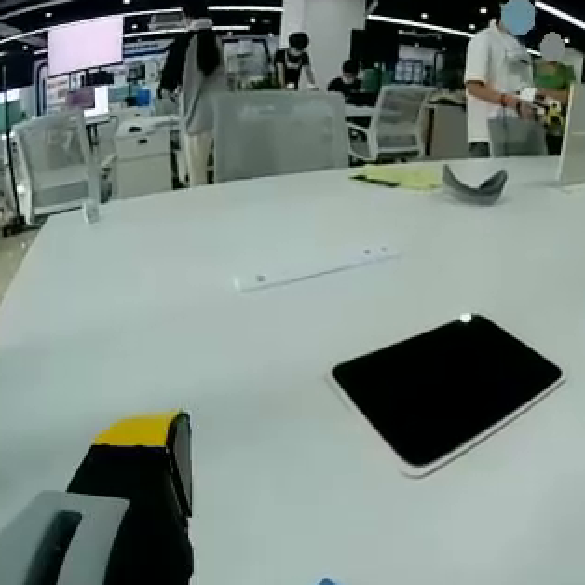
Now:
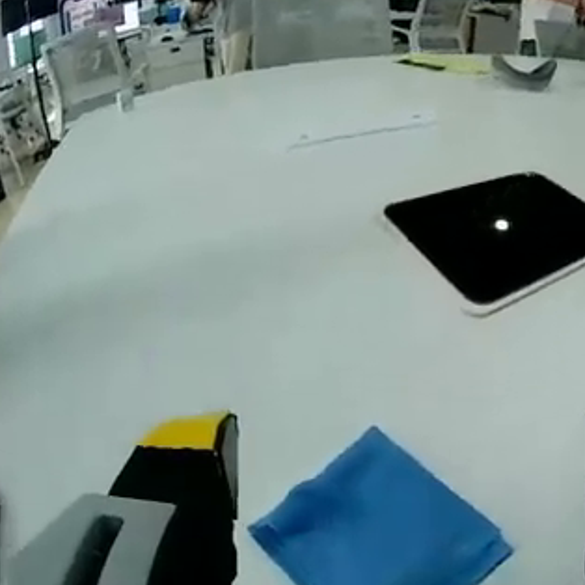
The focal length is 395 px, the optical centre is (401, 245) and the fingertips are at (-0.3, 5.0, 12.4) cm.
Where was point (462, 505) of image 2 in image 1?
out of view
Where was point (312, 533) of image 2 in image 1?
out of view
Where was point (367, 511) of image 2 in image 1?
out of view
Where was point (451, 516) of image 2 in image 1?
out of view
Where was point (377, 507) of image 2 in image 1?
out of view
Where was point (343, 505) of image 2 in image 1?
out of view
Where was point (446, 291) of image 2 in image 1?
[386, 454]
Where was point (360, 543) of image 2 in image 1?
out of view
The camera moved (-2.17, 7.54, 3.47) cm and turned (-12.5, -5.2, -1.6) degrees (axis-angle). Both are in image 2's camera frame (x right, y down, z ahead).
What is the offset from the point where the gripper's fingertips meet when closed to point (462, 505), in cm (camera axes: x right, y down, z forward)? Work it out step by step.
Match in image 1: out of view, so can't triangulate
Estimated depth ≈ 17.2 cm
Right of the camera ≈ 3.2 cm
Down from the camera ≈ 13.6 cm
From the fingertips = (right, down, depth) - fingertips = (3.2, 13.6, 17.2) - (-0.3, 5.0, 12.4) = (3.5, 8.6, 4.8) cm
Would closing now pinch that exact spot? no
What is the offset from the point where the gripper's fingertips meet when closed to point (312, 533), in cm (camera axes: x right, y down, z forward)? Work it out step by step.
Match in image 1: out of view, so can't triangulate
Estimated depth ≈ 15.1 cm
Right of the camera ≈ -4.4 cm
Down from the camera ≈ 14.1 cm
From the fingertips = (right, down, depth) - fingertips = (-4.4, 14.1, 15.1) - (-0.3, 5.0, 12.4) = (-4.1, 9.1, 2.7) cm
Would closing now pinch that exact spot? no
